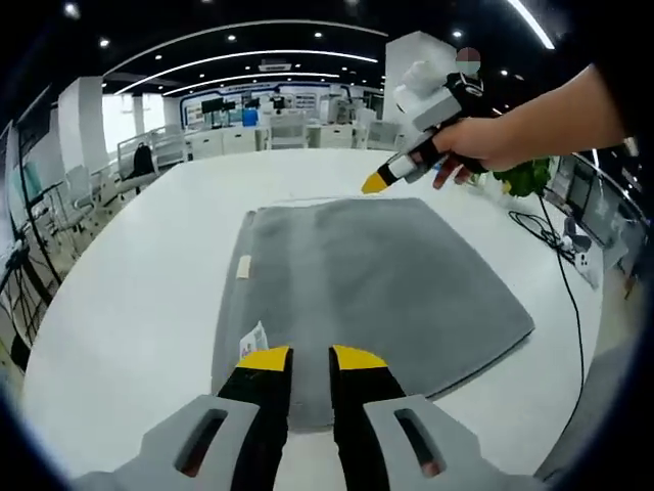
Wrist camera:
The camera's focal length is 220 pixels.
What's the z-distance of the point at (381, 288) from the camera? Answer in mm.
239 millimeters
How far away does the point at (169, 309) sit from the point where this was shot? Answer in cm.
19.5 centimeters
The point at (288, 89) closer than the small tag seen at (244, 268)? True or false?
False
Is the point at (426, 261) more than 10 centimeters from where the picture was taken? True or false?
True
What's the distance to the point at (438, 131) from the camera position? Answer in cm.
19.4 centimeters
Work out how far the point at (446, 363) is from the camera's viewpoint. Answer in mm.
158 millimeters
